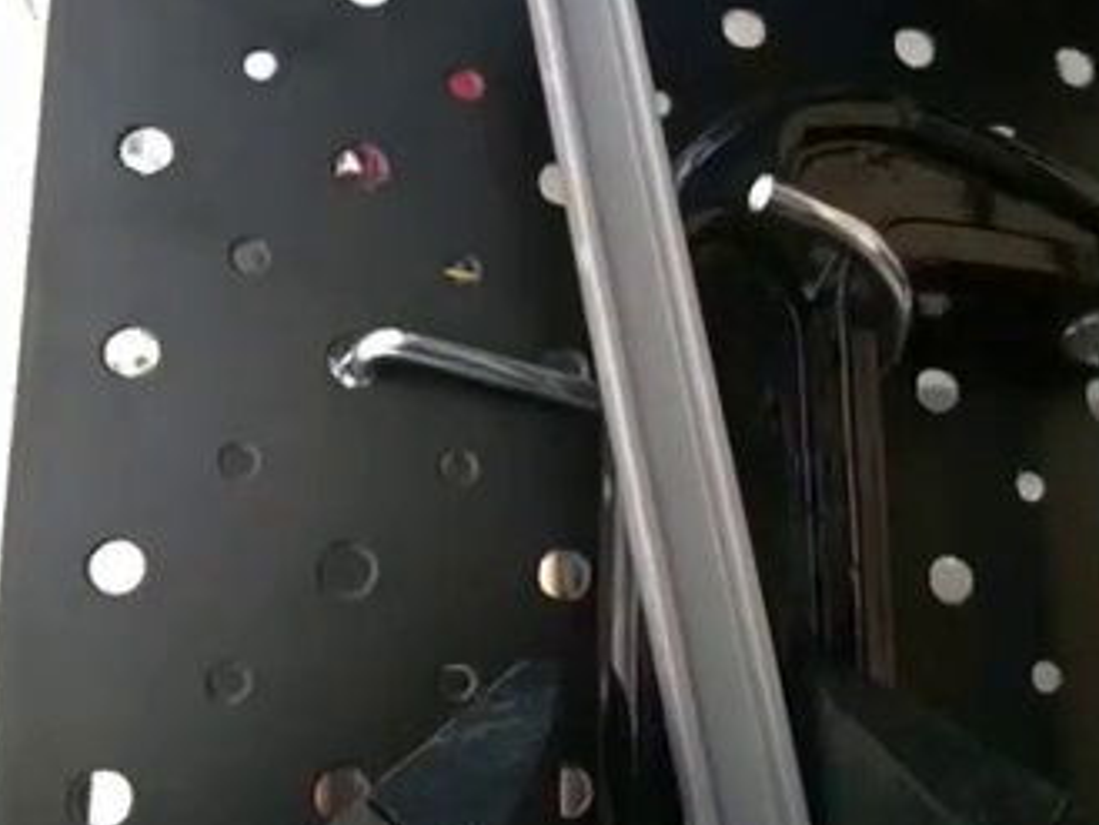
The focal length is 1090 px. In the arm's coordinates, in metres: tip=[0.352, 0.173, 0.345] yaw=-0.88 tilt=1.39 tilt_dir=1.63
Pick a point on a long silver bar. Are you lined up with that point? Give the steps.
Long silver bar: pixel (646, 482)
Going straight down, the gripper lands at: (703, 712)
Gap right in the image ≈ 0.011 m, ignoring height (the point only appears left of the landing spot because of the viewpoint)
Gap up in the image ≈ 0.021 m
Image right, in the arm's axes = (cos(yaw), sin(yaw)) = (cos(-0.88), sin(-0.88)) = (0.637, -0.771)
Image up, in the arm's axes = (-sin(yaw), cos(yaw)) = (0.771, 0.637)
Move = gap right × image right + gap up × image up = 0.011 × (0.637, -0.771) + 0.021 × (0.771, 0.637) = (0.023, 0.005) m
Target = tip + move = (0.352, 0.173) + (0.023, 0.005) = (0.375, 0.178) m
Distance to move = √(0.023² + 0.005²) = 0.024 m
Lined up (within 0.02 m)? 0.024 ≥ 0.02, so no
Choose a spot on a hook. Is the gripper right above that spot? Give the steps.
Hook: pixel (465, 365)
Going straight down, the gripper lands at: (703, 712)
Gap right in the image ≈ -0.014 m
Gap up in the image ≈ 0.041 m
Image right, in the arm's axes = (cos(yaw), sin(yaw)) = (cos(-0.88), sin(-0.88)) = (0.637, -0.771)
Image up, in the arm's axes = (-sin(yaw), cos(yaw)) = (0.771, 0.637)
Move = gap right × image right + gap up × image up = -0.014 × (0.637, -0.771) + 0.041 × (0.771, 0.637) = (0.023, 0.037) m
Target = tip + move = (0.352, 0.173) + (0.023, 0.037) = (0.375, 0.210) m
Distance to move = √(0.023² + 0.037²) = 0.044 m
Lined up (within 0.02 m)? 0.044 ≥ 0.02, so no
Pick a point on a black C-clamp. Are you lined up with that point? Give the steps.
Black C-clamp: pixel (950, 188)
Going straight down, the gripper lands at: (703, 712)
Gap right in the image ≈ -0.001 m
Gap up in the image ≈ 0.065 m
Image right, in the arm's axes = (cos(yaw), sin(yaw)) = (cos(-0.88), sin(-0.88)) = (0.637, -0.771)
Image up, in the arm's axes = (-sin(yaw), cos(yaw)) = (0.771, 0.637)
Move = gap right × image right + gap up × image up = -0.001 × (0.637, -0.771) + 0.065 × (0.771, 0.637) = (0.049, 0.042) m
Target = tip + move = (0.352, 0.173) + (0.049, 0.042) = (0.401, 0.215) m
Distance to move = √(0.049² + 0.042²) = 0.065 m
Lined up (within 0.02 m)? 0.065 ≥ 0.02, so no
